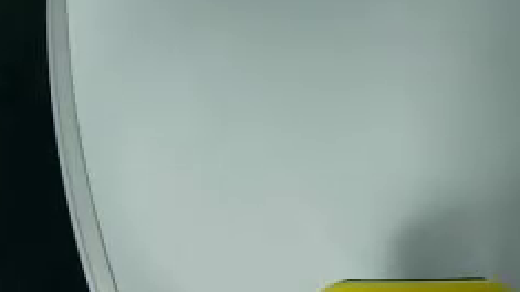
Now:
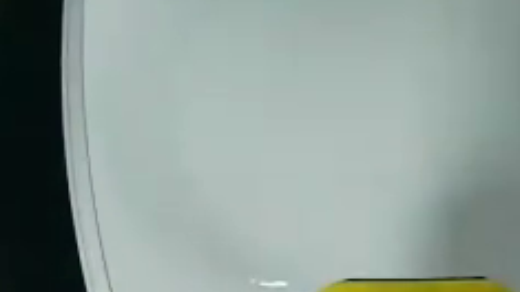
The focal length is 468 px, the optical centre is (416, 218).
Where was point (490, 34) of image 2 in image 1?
[497, 12]
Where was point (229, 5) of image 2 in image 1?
[217, 25]
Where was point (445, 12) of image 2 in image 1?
out of view
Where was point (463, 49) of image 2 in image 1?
[472, 32]
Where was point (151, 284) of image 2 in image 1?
out of view
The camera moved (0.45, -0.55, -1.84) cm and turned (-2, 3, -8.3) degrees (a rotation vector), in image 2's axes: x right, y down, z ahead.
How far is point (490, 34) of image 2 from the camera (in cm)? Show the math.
Same point in image 1: (497, 12)
Lens distortion: too large to triangulate
Depth by eye ≈ 21.4 cm
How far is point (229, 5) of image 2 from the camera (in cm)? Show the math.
Same point in image 1: (217, 25)
Lens distortion: too large to triangulate
Depth by eye ≈ 21.2 cm
